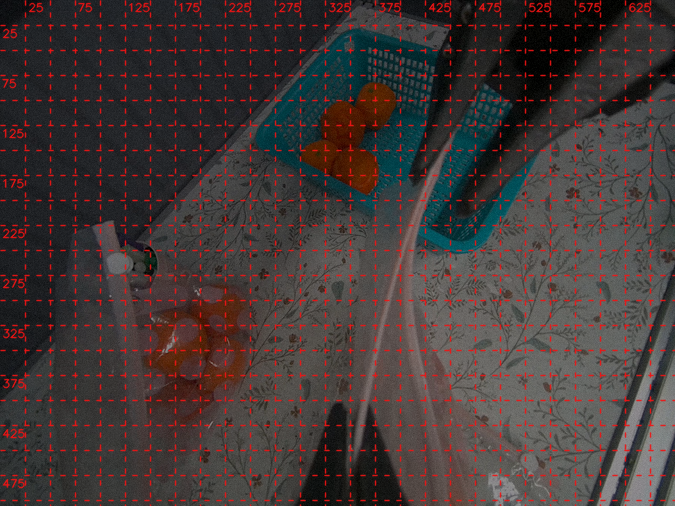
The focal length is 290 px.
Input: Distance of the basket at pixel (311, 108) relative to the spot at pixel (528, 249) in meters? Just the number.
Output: 0.390
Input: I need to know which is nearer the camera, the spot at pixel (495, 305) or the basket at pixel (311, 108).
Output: spot at pixel (495, 305)
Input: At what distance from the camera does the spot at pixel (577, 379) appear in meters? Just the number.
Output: 0.324
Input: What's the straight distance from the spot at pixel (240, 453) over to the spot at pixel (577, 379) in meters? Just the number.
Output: 0.417
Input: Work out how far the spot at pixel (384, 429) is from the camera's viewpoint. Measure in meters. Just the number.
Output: 0.101
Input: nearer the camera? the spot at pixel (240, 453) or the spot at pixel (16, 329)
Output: spot at pixel (240, 453)
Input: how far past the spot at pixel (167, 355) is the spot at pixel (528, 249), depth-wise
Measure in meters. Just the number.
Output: 0.071
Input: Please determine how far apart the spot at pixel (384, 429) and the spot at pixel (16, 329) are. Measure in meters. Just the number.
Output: 0.652
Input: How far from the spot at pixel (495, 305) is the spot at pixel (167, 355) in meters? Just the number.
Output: 0.398
